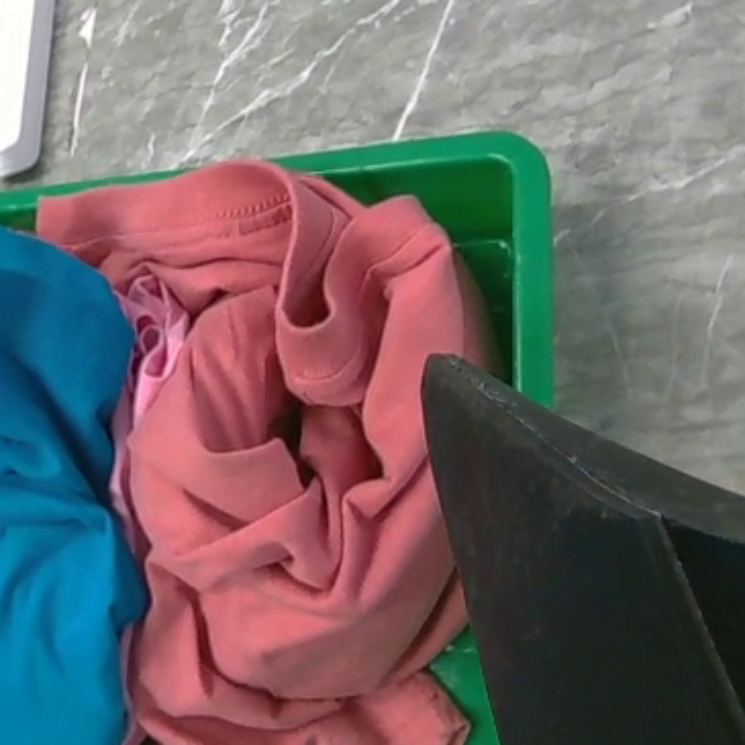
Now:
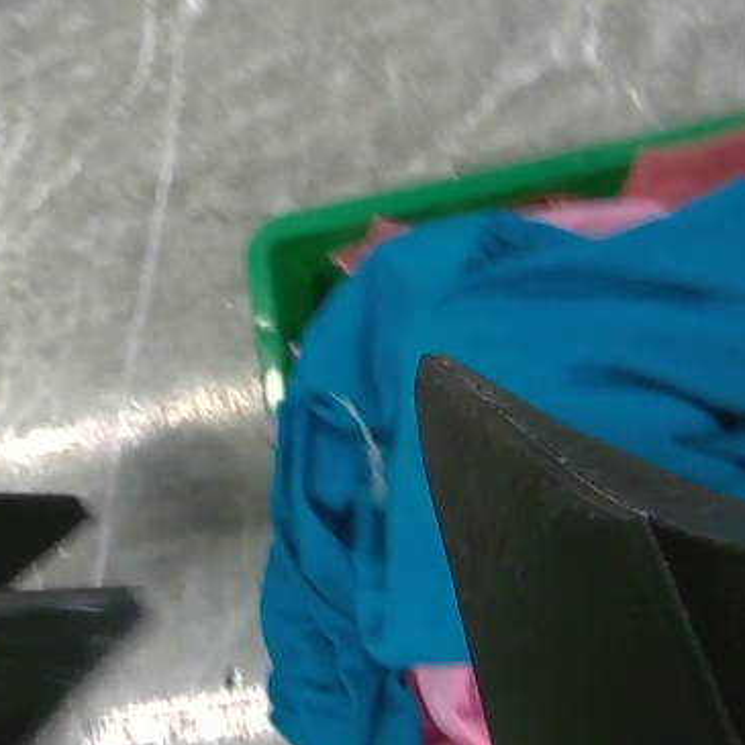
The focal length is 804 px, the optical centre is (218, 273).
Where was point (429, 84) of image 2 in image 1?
out of view
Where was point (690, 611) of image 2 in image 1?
on the gripper
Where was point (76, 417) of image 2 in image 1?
hidden
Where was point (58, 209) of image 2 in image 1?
[272, 119]
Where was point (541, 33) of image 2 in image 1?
out of view
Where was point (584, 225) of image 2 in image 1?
out of view
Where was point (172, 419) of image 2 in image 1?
hidden
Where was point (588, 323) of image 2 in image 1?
out of view
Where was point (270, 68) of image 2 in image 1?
out of view
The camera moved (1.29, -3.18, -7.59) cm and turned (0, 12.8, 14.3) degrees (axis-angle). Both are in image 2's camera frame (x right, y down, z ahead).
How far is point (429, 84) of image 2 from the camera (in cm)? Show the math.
Same point in image 1: out of view, so can't triangulate
Estimated depth ≈ 41.2 cm
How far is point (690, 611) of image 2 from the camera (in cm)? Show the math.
Same point in image 1: it moves with the camera, so can't triangulate
Estimated depth ≈ 6.2 cm
